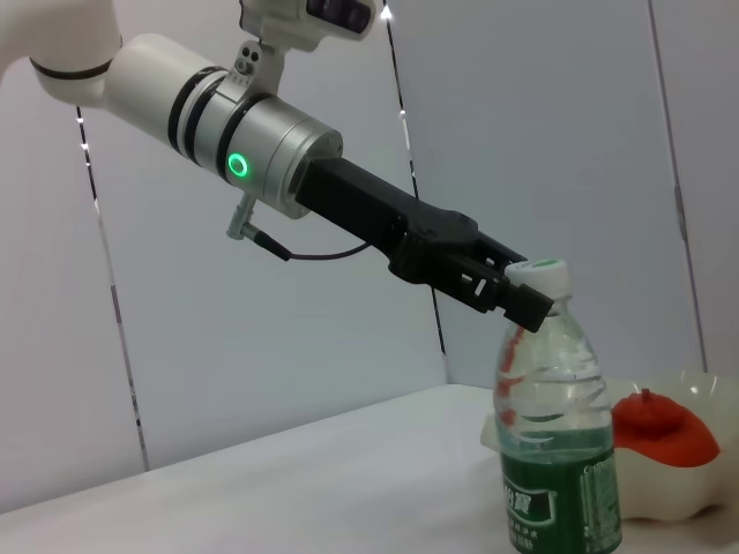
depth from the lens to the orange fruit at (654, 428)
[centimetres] 46.4 centimetres
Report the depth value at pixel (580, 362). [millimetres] 363 millimetres
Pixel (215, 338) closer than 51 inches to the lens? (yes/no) yes
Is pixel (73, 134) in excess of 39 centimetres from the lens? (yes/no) yes
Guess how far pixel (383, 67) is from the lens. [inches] 37.1 inches
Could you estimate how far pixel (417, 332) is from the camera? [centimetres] 95.4 centimetres
